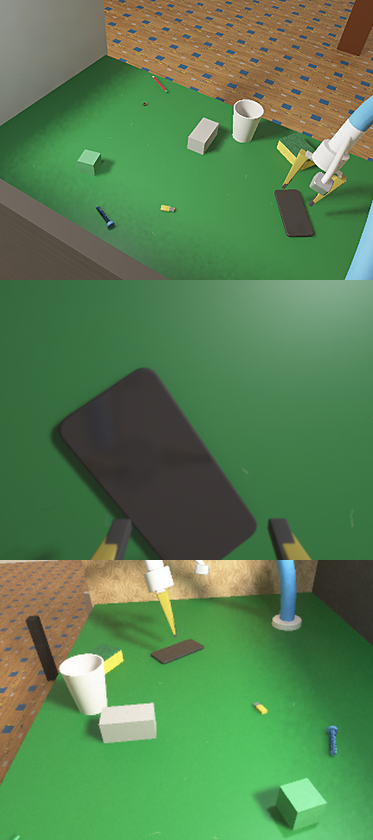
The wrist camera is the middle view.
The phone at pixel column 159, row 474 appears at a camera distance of 199 millimetres.
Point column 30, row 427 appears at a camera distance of 187 millimetres.
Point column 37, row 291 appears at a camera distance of 178 millimetres.
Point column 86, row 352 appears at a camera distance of 187 millimetres.
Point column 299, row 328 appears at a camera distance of 212 millimetres.
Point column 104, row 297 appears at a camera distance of 185 millimetres.
